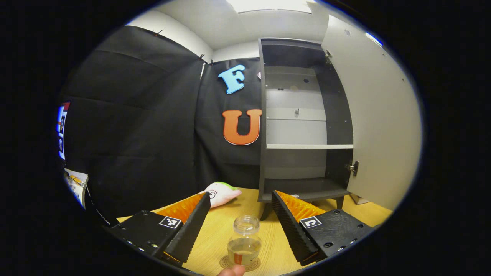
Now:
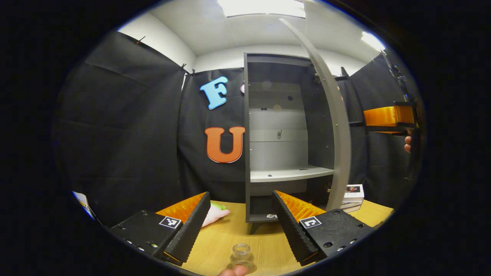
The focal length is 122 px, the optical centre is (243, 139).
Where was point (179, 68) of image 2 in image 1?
[197, 58]
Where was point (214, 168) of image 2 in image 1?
[230, 149]
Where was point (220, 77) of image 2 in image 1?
[237, 65]
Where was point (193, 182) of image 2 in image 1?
[207, 164]
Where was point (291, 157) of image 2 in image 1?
[309, 136]
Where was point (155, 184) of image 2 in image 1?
[167, 165]
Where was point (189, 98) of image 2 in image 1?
[208, 84]
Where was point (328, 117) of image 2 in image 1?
[342, 92]
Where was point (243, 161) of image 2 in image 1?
[259, 143]
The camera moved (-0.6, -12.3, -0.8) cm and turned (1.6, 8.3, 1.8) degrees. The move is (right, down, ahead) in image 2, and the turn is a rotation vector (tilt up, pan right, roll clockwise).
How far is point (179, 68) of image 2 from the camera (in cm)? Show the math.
In image 1: (197, 58)
Lens distortion: too large to triangulate
Depth by eye ≈ 88.5 cm
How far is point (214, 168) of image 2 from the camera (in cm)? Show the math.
In image 1: (230, 149)
Lens distortion: too large to triangulate
Depth by eye ≈ 87.2 cm
